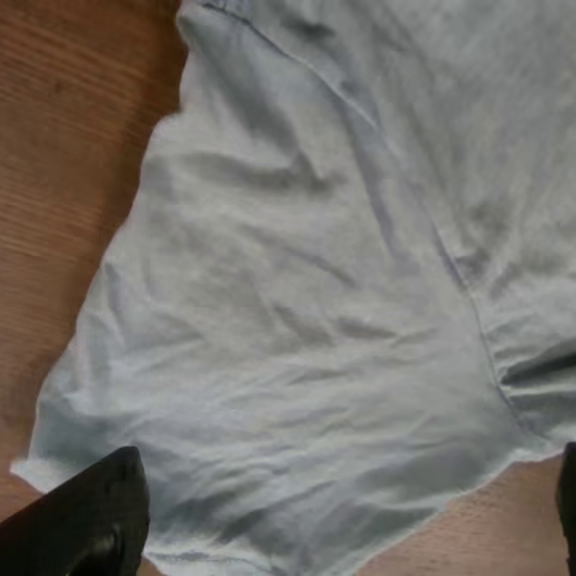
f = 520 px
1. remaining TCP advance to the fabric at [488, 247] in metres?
0.104
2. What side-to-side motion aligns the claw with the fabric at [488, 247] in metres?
0.048 to the right
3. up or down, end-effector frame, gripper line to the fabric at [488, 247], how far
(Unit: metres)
0.003 up
